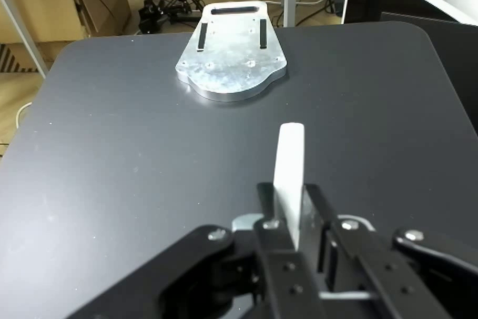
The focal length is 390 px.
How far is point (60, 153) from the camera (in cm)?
60.0
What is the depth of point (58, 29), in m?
1.86
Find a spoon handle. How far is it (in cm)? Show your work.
Location: (290, 166)
Edges: (273, 183), (302, 186)
Apparent size = √((302 - 273)² + (186 - 183)²) = 29 px
Physical size ≈ 1.3 cm
Distance from the camera = focal length × physical size / apparent size = 390 × 1.3 / 29 = 17.5 cm
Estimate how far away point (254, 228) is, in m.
0.13
